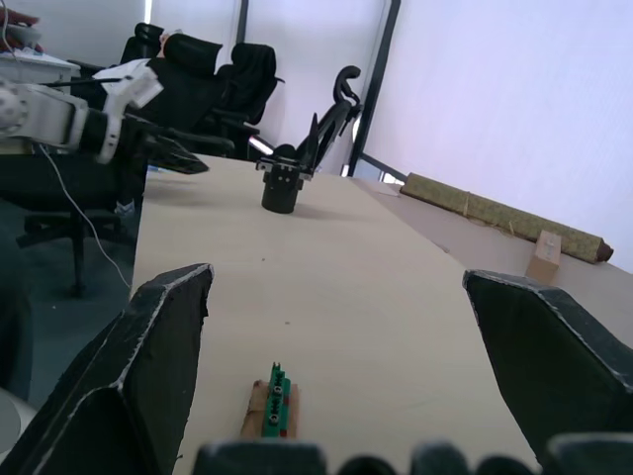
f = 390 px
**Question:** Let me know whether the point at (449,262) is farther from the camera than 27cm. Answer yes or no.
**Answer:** yes

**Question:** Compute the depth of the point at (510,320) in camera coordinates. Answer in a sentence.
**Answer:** The range from the camera to the point at (510,320) is 8.2cm.

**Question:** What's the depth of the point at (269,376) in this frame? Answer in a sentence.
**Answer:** Relative to the camera, the point at (269,376) sits at a depth of 24.0cm.

